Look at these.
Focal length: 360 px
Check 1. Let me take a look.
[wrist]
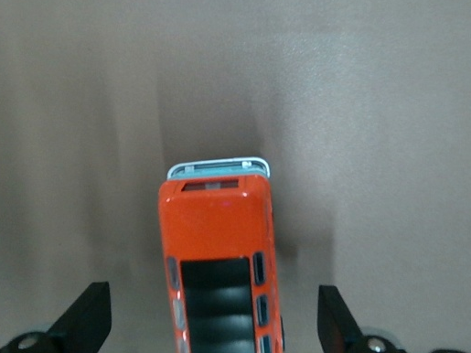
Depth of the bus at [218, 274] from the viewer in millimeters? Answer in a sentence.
The distance between the lens and the bus at [218, 274] is 132mm.
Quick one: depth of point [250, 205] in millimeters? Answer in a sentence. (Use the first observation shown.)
The camera sees point [250, 205] at a depth of 128mm.
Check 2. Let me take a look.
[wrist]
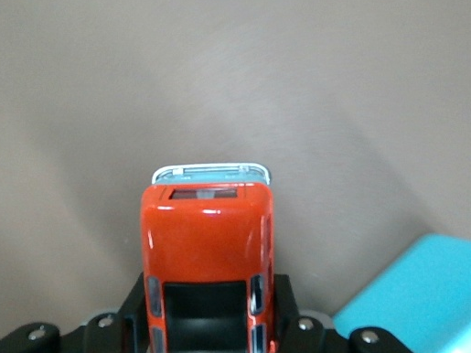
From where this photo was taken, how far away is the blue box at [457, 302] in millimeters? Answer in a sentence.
Seen from the camera, the blue box at [457, 302] lies at a depth of 158mm.
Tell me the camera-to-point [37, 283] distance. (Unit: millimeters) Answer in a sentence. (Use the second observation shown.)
The camera is separated from point [37, 283] by 245mm.
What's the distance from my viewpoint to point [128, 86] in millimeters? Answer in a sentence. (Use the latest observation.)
Looking through the camera, point [128, 86] is about 240mm away.
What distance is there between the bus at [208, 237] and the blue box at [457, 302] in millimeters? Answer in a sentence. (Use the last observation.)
The distance of the bus at [208, 237] from the blue box at [457, 302] is about 123mm.
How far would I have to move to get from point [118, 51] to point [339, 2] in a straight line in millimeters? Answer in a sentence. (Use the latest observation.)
The distance separating point [118, 51] and point [339, 2] is roughly 154mm.
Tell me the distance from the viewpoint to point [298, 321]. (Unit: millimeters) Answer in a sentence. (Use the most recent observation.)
Measured from the camera, point [298, 321] is 117mm away.
